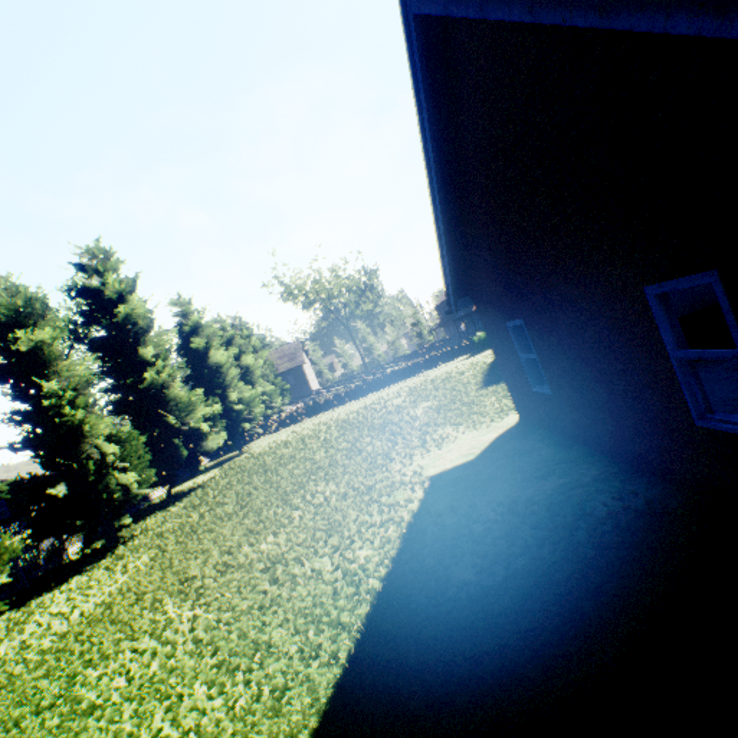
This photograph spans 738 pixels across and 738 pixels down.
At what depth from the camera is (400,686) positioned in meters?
4.12

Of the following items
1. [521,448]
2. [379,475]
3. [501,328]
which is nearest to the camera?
[521,448]

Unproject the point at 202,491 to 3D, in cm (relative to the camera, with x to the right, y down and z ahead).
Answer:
(-776, 570, 2149)

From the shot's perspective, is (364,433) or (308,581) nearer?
(308,581)

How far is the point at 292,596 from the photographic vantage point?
22.4 feet

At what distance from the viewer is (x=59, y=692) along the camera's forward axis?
665 cm

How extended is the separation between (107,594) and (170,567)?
1.86 metres

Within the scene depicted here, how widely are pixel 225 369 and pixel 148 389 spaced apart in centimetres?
924

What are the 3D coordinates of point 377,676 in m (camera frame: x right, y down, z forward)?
(0.09, 2.90, 4.33)

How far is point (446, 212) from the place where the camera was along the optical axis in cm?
983

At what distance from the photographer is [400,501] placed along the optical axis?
915cm

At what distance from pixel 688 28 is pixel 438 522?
255 inches

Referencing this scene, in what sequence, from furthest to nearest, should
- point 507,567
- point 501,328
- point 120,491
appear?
point 120,491 → point 501,328 → point 507,567

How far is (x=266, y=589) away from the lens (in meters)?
7.43

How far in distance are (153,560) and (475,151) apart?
41.0ft

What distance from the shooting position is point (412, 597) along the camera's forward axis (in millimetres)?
5555

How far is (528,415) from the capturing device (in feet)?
36.2

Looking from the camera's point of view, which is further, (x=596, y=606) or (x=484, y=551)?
(x=484, y=551)

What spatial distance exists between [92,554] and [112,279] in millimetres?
13162

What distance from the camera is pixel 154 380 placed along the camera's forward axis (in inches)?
902

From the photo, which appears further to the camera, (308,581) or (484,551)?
(308,581)

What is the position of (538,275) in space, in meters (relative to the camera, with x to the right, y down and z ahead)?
(2.73, -1.50, 7.37)

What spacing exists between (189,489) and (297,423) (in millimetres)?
13924
